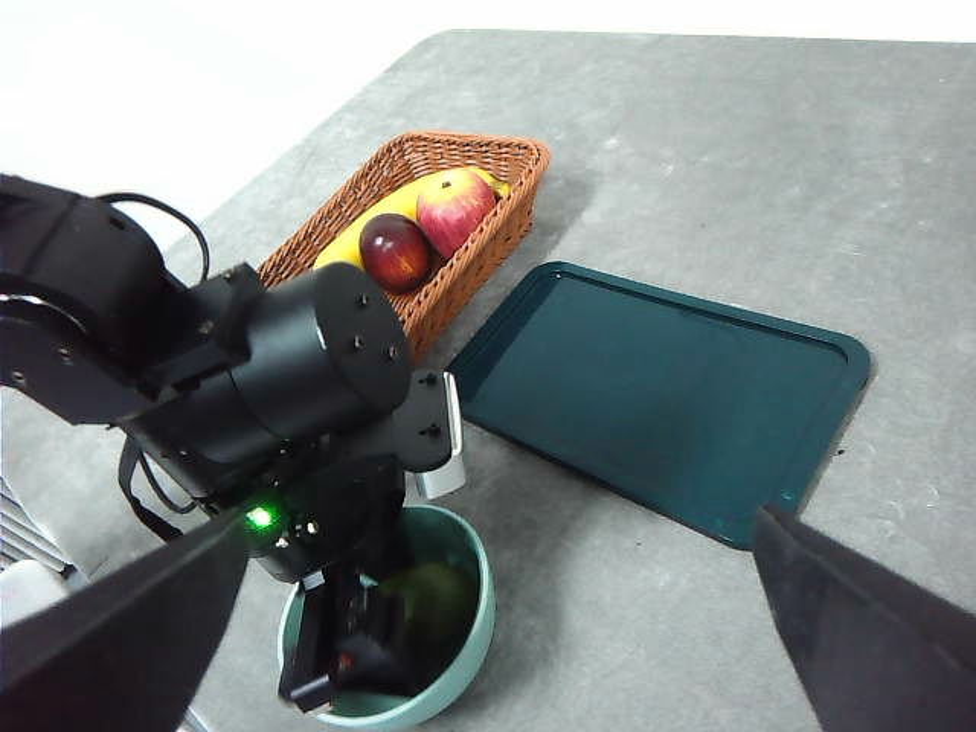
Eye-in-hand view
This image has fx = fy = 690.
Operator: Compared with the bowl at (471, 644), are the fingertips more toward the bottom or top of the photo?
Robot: Top
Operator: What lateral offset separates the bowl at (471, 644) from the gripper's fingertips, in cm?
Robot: 1.4 to the left
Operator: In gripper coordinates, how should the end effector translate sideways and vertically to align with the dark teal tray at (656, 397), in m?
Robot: 0.104 to the right / 0.114 down
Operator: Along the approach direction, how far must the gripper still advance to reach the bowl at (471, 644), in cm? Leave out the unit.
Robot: 14.9
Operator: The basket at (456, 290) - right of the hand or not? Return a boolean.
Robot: False
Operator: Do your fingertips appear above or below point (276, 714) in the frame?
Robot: Above
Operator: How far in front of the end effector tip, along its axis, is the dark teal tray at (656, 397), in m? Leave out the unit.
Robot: 0.314
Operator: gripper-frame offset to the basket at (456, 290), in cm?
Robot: 3.5 to the left / 7.1 down / 42.7 forward
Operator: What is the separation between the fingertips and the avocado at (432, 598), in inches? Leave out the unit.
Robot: 9.6
